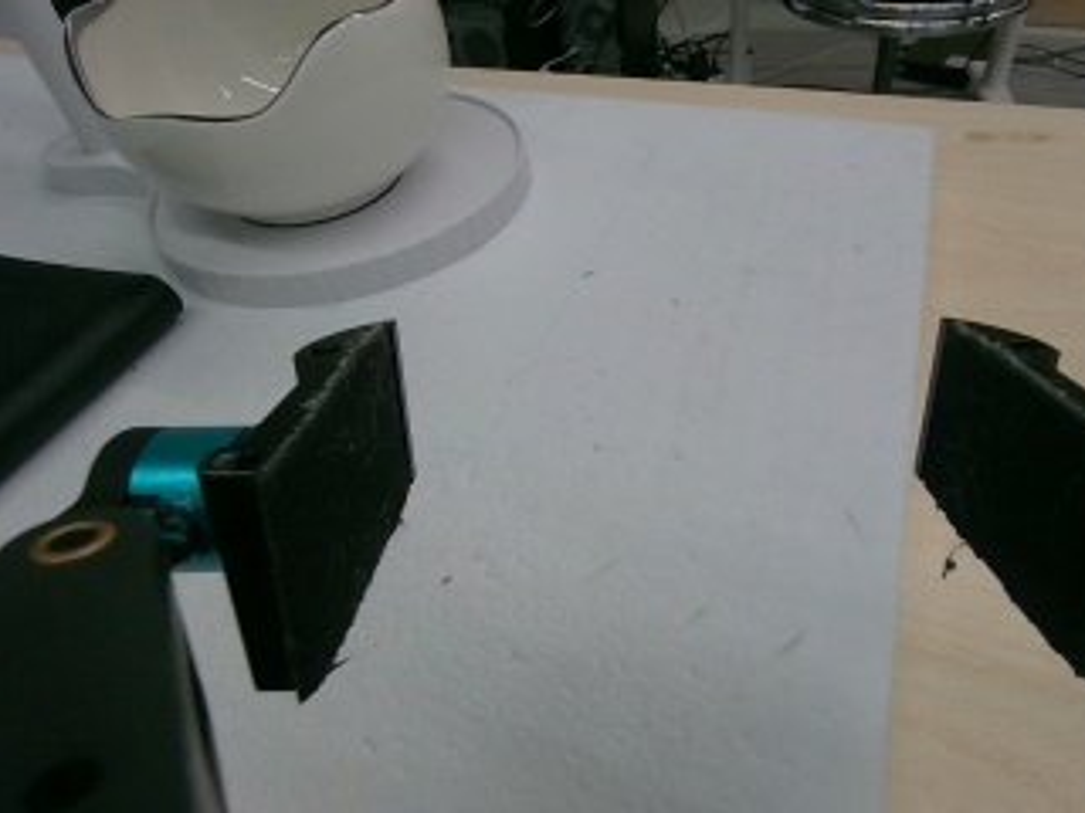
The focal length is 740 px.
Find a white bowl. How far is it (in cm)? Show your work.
Position in the image: (313, 89)
Edges: (96, 111), (435, 111)
Size in the image = 435 - 96 = 339 px
Physical size ~ 11.8 cm
Depth = focal length * physical size / size in the image = 740 * 11.8 / 339 = 25.8 cm
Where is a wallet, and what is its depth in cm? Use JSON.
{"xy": [11, 347], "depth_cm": 24.8}
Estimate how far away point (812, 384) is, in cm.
23.6
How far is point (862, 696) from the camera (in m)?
0.165
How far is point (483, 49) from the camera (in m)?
1.585
